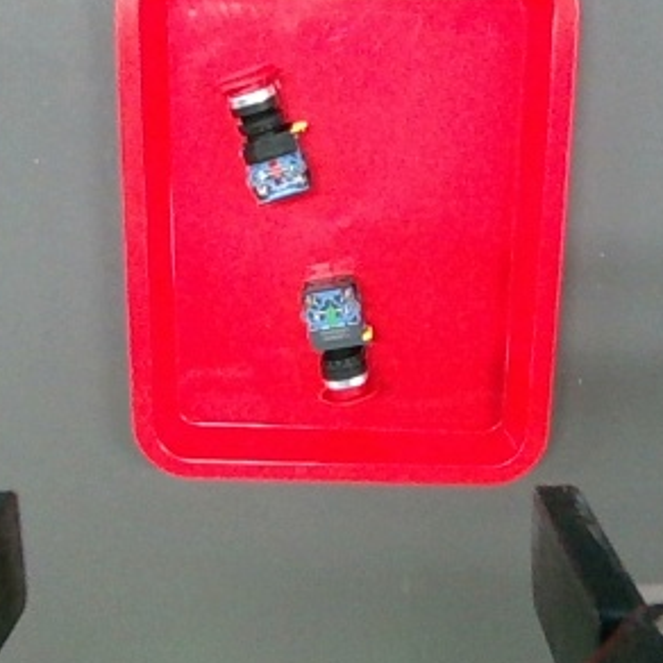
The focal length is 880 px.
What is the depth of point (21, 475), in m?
0.598
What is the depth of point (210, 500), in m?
0.599
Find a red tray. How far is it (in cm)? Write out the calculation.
Position in the image: (423, 57)
Edge pixels: (126, 214), (564, 214)
Size in pixels = 564 - 126 = 438 px
Real size ≈ 26.6 cm
Distance = focal length · real size / size in pixels = 880 · 26.6 / 438 = 53.4 cm
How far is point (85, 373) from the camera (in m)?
0.582
